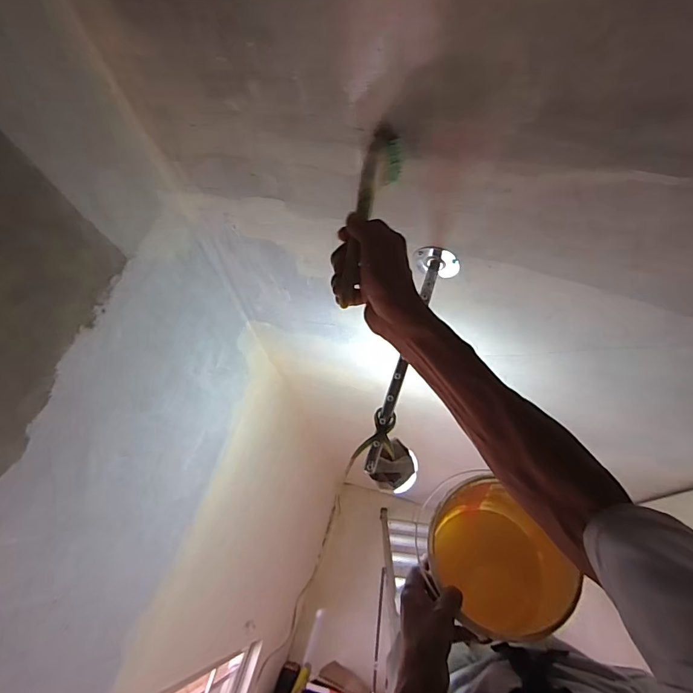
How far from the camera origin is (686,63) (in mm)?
311

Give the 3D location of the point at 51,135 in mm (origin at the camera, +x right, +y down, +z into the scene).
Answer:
(-300, -217, 461)

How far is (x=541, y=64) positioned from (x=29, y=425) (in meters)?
0.641

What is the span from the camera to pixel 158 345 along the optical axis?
721 mm

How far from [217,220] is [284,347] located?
1.781ft

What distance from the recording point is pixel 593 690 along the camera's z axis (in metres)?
0.458

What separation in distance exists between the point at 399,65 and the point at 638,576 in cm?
43.9

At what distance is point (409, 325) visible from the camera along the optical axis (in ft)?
1.293

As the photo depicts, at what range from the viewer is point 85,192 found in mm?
518

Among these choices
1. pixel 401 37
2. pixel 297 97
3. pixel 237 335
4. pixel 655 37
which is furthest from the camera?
pixel 237 335

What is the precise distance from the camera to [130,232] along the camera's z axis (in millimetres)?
603

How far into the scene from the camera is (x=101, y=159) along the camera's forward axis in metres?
0.525

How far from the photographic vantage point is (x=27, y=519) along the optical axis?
0.568 metres

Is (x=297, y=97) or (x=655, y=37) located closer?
(x=655, y=37)

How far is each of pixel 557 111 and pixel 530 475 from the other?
32.1 cm

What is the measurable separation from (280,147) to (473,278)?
32.4cm

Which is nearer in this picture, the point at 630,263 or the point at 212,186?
the point at 630,263

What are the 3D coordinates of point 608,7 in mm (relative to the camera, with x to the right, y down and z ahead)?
(187, -242, 294)

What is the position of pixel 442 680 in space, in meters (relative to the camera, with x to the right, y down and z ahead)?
(0.102, 0.347, 0.481)

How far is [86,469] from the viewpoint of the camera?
63.8 centimetres

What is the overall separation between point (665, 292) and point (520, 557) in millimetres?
436

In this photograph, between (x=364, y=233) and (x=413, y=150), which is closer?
(x=364, y=233)

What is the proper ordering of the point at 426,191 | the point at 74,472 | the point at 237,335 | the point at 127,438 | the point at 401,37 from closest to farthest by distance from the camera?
the point at 401,37 < the point at 426,191 < the point at 74,472 < the point at 127,438 < the point at 237,335
